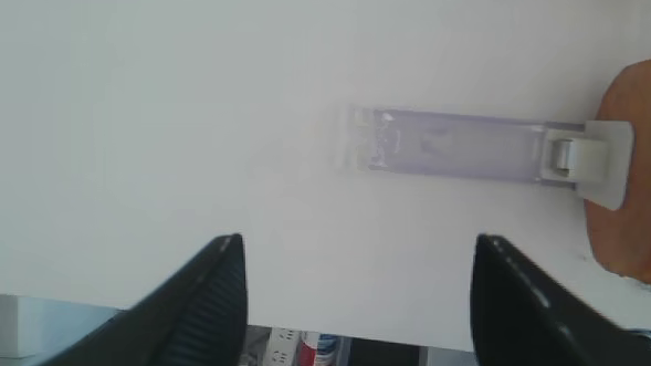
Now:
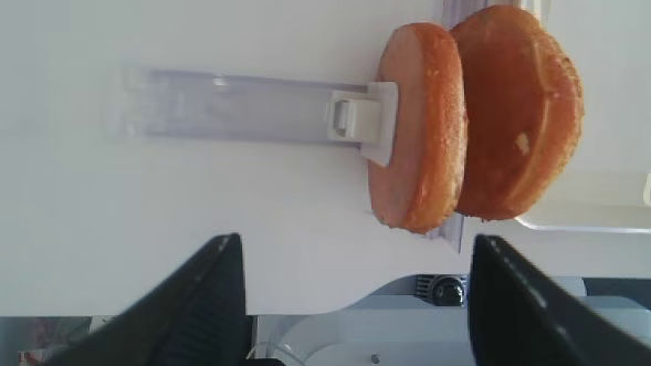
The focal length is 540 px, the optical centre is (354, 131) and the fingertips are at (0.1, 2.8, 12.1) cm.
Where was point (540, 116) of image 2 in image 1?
out of view
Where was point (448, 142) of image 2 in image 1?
out of view
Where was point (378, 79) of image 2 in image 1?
[601, 117]
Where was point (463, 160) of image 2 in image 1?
out of view
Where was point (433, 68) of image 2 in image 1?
out of view
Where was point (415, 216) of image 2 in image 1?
out of view
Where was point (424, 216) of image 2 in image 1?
out of view
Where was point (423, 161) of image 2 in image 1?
out of view
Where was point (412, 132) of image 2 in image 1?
out of view
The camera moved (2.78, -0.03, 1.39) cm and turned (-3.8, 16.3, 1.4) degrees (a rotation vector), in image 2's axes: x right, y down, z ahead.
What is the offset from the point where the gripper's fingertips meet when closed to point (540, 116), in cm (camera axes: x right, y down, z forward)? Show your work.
Match in image 1: out of view, so can't triangulate
Depth ≈ 20.9 cm
Right of the camera = (x - centre x) × depth / focal length = (540 - 354) × 20.9 / 540 = 7.2 cm
Down from the camera = (y - centre y) × depth / focal length = (116 - 131) × 20.9 / 540 = -0.6 cm
From the fingertips = (right, down, depth) - fingertips = (7.2, -0.6, 20.9) - (0.1, 2.8, 12.1) = (7.1, -3.4, 8.8) cm
Between the fingers? no
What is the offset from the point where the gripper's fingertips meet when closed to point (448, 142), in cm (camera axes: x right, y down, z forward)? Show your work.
Match in image 1: out of view, so can't triangulate
Depth ≈ 19.9 cm
Right of the camera = (x - centre x) × depth / focal length = (448 - 354) × 19.9 / 540 = 3.5 cm
Down from the camera = (y - centre y) × depth / focal length = (142 - 131) × 19.9 / 540 = 0.4 cm
From the fingertips = (right, down, depth) - fingertips = (3.5, 0.4, 19.9) - (0.1, 2.8, 12.1) = (3.4, -2.4, 7.8) cm
Between the fingers? no
